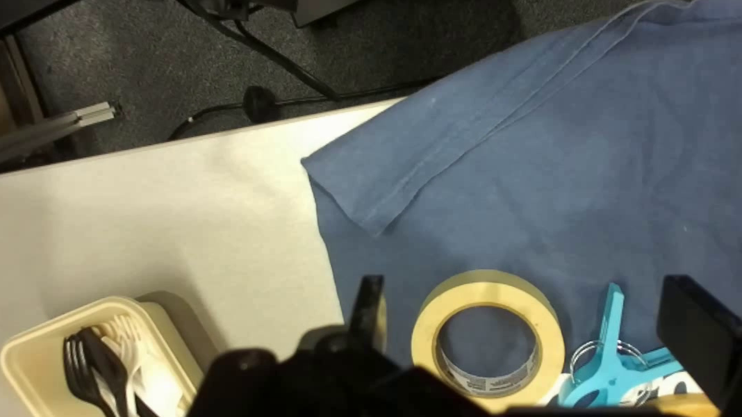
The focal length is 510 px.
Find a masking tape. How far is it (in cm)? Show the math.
Location: (483, 287)
Edges: (428, 296), (557, 377)
Apparent size = √((557 − 428)² + (377 − 296)²) = 152 px
True size ≈ 11.4 cm
Depth = focal length × true size ÷ apparent size = 510 × 11.4 ÷ 152 = 38.2 cm
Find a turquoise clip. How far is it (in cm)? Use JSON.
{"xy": [615, 372], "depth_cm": 36.9}
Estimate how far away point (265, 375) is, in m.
0.104
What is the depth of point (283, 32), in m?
1.091
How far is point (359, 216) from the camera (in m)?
0.350
